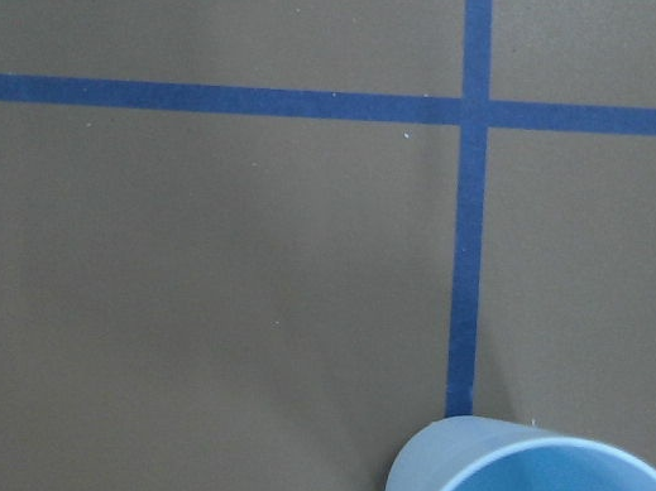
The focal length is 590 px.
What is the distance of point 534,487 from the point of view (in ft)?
0.682

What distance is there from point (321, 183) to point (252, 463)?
0.107 meters

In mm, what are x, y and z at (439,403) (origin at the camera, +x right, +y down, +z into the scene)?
(41, 58, 214)

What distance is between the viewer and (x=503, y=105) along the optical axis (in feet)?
0.700

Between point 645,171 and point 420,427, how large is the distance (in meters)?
0.125

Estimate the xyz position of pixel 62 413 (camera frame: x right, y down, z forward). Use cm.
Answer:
(-9.8, 6.2, 22.1)

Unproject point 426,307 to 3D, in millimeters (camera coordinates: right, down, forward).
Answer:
(36, 23, 215)

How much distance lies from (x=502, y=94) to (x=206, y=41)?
0.110 m

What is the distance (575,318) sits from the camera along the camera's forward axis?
212 mm

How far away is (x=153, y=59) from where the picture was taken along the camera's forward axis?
220mm

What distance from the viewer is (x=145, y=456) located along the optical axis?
0.219 meters

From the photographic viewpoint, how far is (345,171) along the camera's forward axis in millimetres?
216

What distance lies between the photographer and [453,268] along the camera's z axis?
214 mm

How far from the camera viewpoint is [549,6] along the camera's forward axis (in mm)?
213

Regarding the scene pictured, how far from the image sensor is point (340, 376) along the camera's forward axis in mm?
216

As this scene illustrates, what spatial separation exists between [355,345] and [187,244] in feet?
0.237

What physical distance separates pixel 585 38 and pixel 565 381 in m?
0.126

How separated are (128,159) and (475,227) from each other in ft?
0.428
